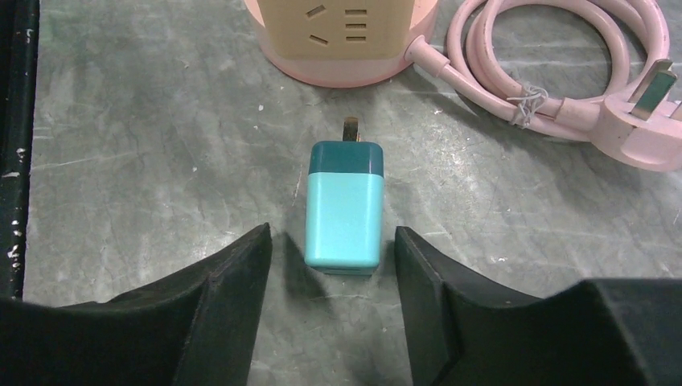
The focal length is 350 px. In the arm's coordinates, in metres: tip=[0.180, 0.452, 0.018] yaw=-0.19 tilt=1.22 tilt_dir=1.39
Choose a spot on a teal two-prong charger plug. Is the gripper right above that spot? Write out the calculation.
Teal two-prong charger plug: at (344, 211)
Where the gripper would land: (333, 235)
Error right in the picture ≈ 0.006 m
Error up in the picture ≈ 0.000 m
Picture right, in the arm's axes = (cos(yaw), sin(yaw)) = (cos(-0.19), sin(-0.19)) = (0.982, -0.189)
Picture up, in the arm's axes = (-sin(yaw), cos(yaw)) = (0.189, 0.982)
Move = error right × picture right + error up × picture up = 0.006 × (0.982, -0.189) + 0.000 × (0.189, 0.982) = (0.006, -0.001) m
Target = tip + move = (0.180, 0.452) + (0.006, -0.001) = (0.186, 0.451) m
Length of the move = √(0.006² + (-0.001)²) = 0.006 m
Lined up (within 0.02 m)? 0.006 < 0.02, so yes
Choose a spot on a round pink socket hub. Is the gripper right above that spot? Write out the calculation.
Round pink socket hub: at (334, 74)
Where the gripper would land: (333, 235)
Error right in the picture ≈ 0.000 m
Error up in the picture ≈ 0.077 m
Picture right, in the arm's axes = (cos(yaw), sin(yaw)) = (cos(-0.19), sin(-0.19)) = (0.982, -0.189)
Picture up, in the arm's axes = (-sin(yaw), cos(yaw)) = (0.189, 0.982)
Move = error right × picture right + error up × picture up = 0.000 × (0.982, -0.189) + 0.077 × (0.189, 0.982) = (0.015, 0.076) m
Target = tip + move = (0.180, 0.452) + (0.015, 0.076) = (0.195, 0.528) m
Length of the move = √(0.015² + 0.076²) = 0.077 m
Lined up (within 0.02 m)? 0.077 ≥ 0.02, so no
